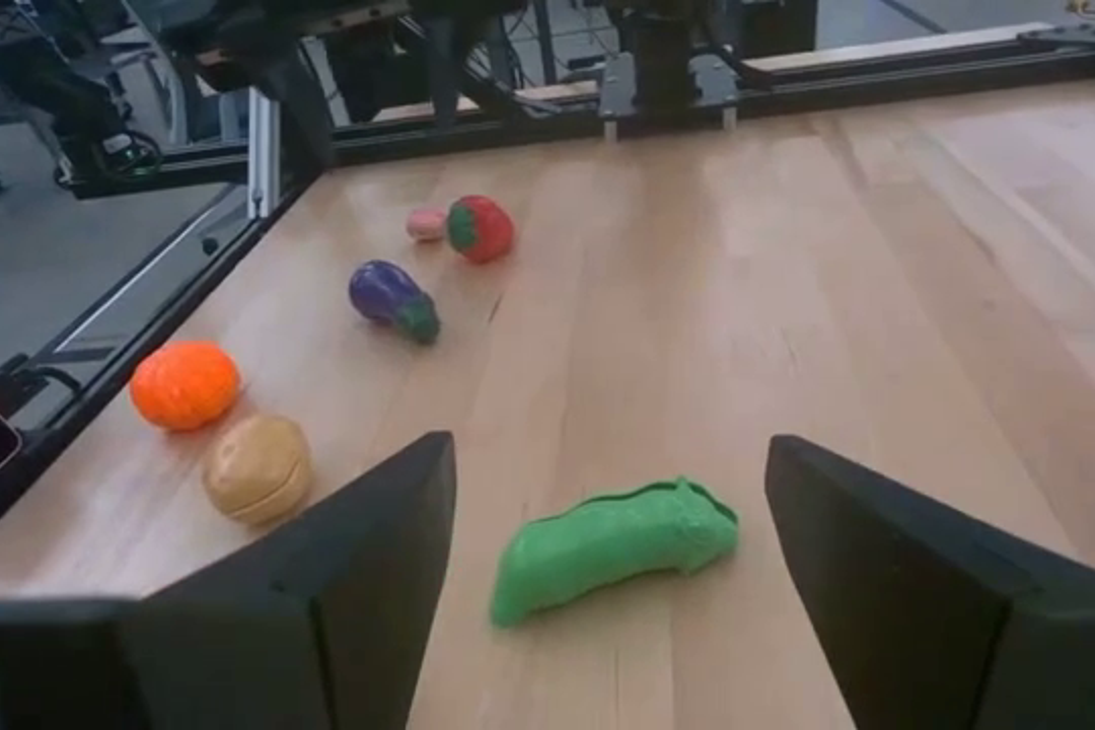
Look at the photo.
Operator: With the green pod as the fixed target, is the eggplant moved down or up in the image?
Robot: down
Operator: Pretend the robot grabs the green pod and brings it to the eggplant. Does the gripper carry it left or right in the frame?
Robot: left
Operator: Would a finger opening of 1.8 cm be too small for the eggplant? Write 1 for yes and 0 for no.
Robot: 1
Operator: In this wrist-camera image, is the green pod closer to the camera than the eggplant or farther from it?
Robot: closer
